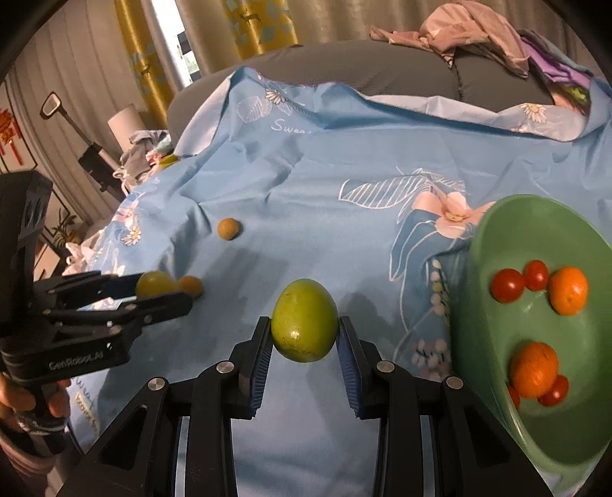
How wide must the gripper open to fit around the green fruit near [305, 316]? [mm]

31 millimetres

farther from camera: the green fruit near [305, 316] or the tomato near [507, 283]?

The tomato, I'd say.

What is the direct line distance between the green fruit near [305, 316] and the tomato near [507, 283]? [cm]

I get 16.5 centimetres.

